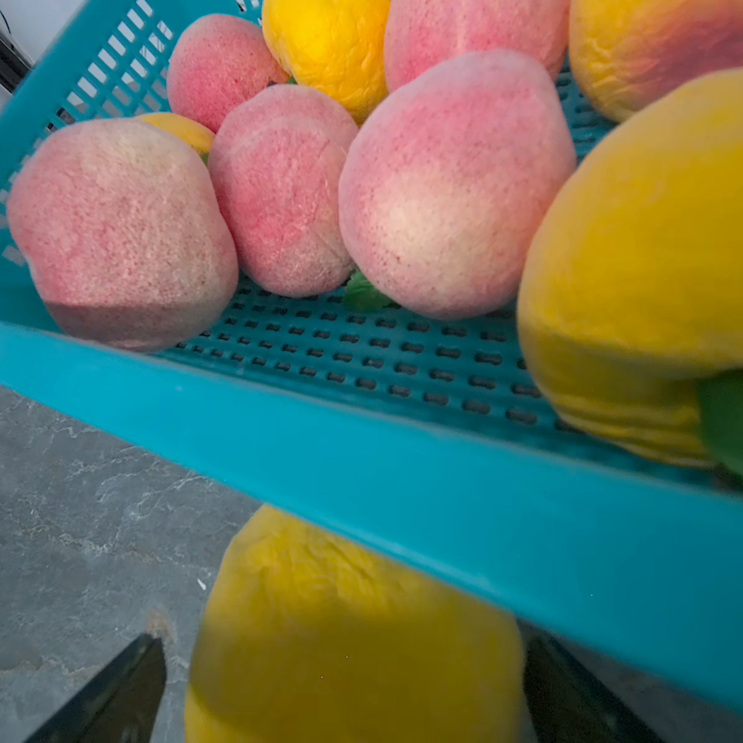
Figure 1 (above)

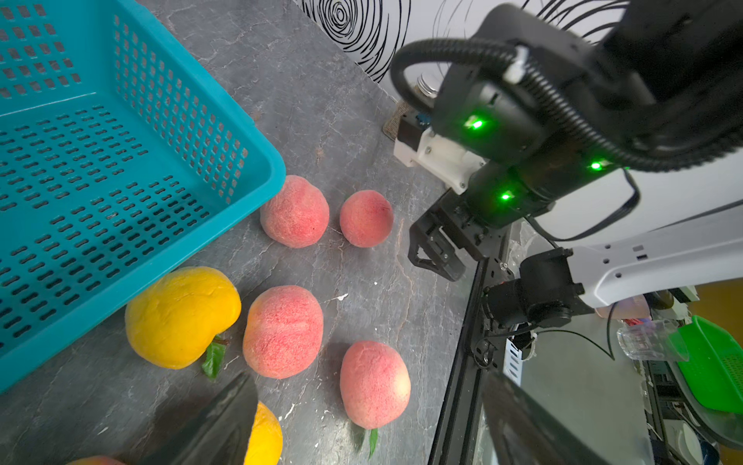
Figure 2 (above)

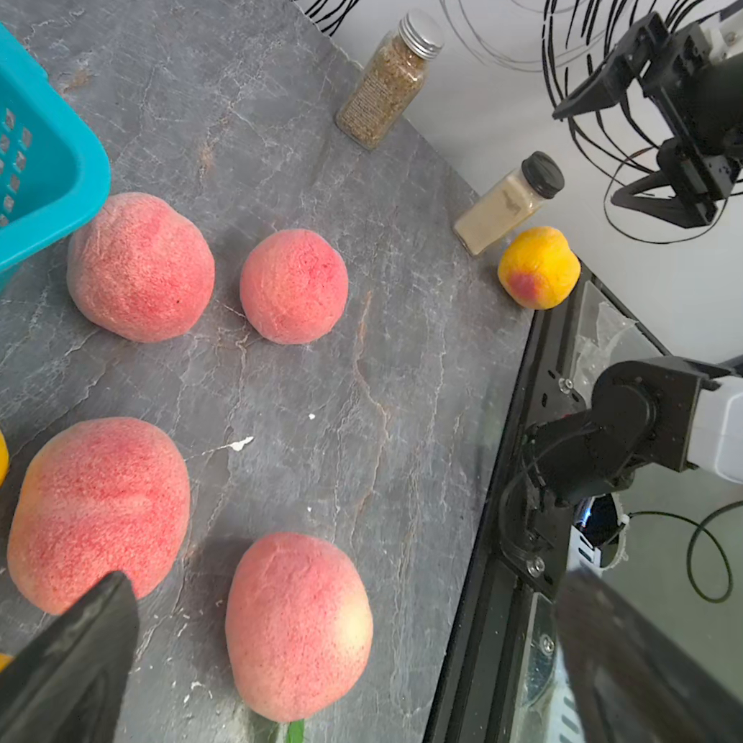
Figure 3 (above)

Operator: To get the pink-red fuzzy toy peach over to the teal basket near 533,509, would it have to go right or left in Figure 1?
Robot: Right
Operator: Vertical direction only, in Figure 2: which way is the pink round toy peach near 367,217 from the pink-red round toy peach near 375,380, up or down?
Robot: Up
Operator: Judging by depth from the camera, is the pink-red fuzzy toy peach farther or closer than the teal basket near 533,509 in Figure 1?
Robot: Farther
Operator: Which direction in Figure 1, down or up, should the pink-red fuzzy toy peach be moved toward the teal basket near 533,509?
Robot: Down
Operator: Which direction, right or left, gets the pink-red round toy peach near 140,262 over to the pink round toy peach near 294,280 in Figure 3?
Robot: Right
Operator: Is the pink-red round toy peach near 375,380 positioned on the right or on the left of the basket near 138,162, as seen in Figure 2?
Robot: Right
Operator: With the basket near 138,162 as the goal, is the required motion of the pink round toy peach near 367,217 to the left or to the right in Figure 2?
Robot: Left
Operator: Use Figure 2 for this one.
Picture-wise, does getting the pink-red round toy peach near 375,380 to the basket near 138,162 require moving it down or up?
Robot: Up
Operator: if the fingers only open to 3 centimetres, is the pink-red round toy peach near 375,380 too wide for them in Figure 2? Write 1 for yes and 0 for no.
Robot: 1
